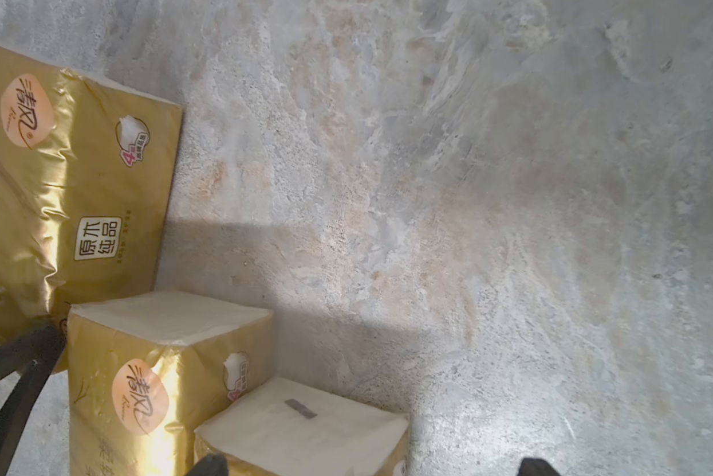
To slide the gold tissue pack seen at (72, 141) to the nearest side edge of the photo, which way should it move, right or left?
left
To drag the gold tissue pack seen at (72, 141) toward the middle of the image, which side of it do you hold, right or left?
right
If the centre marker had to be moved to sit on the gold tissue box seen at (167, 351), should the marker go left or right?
left
